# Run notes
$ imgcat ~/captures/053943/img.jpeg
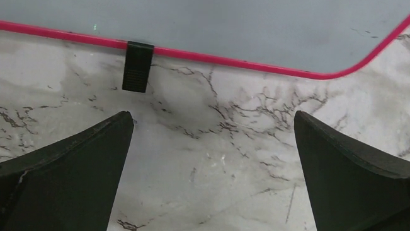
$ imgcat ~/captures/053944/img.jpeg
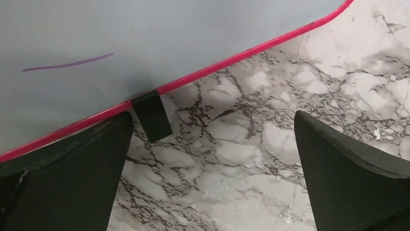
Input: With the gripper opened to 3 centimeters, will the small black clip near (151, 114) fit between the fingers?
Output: yep
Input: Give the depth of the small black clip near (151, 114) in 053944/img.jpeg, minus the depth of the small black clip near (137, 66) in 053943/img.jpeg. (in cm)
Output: -2.3 centimeters
